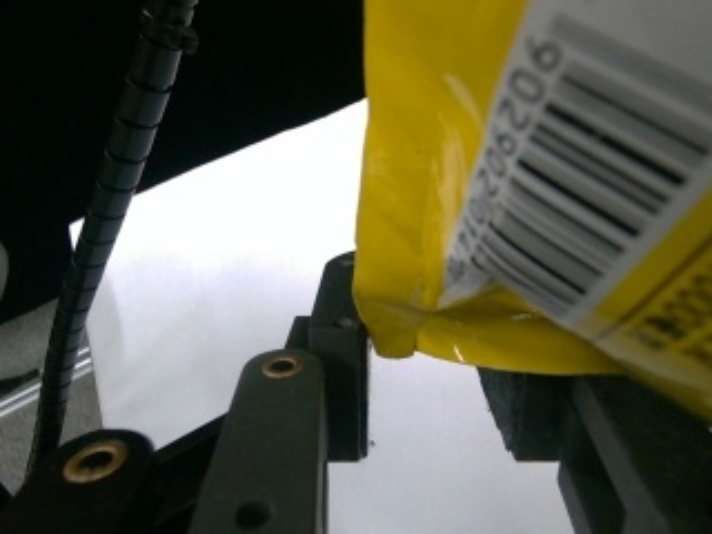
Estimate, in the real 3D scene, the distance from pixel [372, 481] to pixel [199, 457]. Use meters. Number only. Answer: 0.142
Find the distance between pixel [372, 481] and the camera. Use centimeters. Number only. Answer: 19.4
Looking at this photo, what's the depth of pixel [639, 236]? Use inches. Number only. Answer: 1.7
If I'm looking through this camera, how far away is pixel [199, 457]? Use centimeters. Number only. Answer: 6.8
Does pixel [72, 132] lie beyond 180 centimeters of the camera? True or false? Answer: false
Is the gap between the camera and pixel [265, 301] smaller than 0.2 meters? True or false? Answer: false
